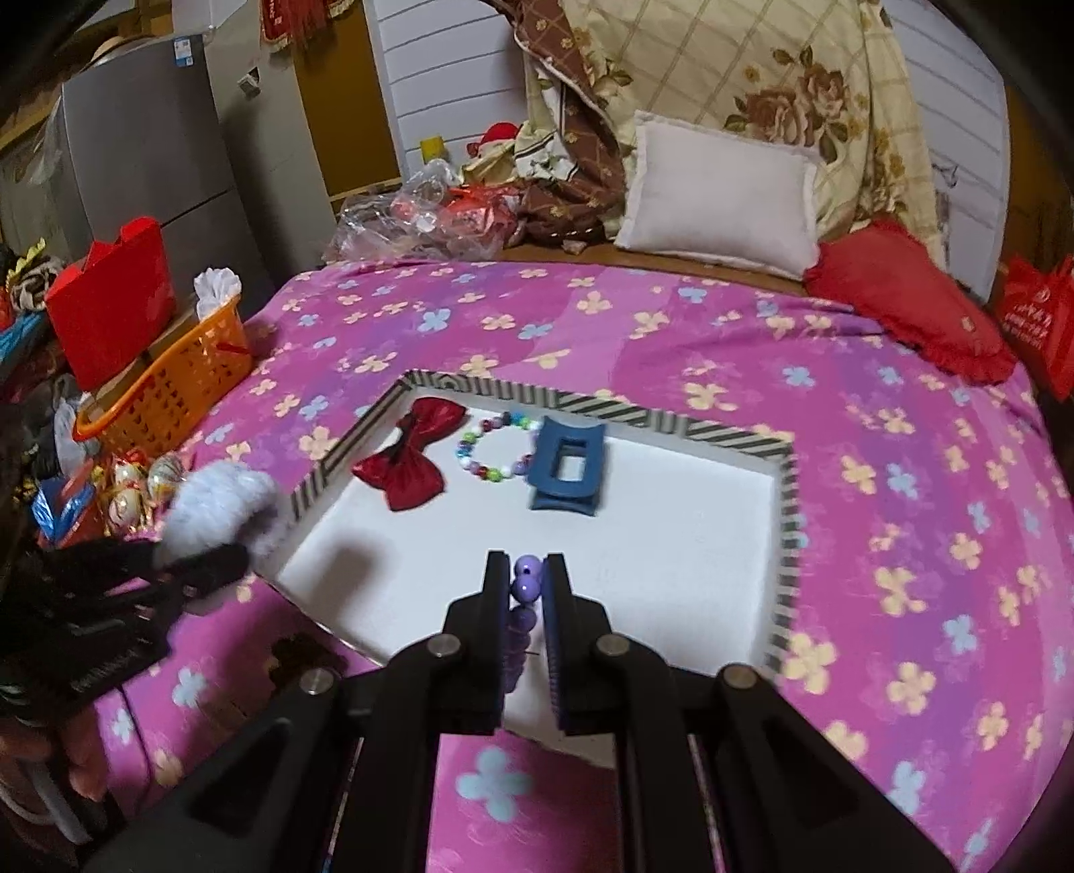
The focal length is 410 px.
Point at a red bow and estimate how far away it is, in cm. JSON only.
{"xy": [401, 471], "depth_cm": 30.2}
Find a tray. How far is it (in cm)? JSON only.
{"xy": [688, 550], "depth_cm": 23.9}
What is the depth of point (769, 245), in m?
0.569
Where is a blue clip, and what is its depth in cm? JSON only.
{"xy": [557, 440], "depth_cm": 28.5}
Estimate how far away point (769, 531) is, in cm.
23.5
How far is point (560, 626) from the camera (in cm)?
8.1
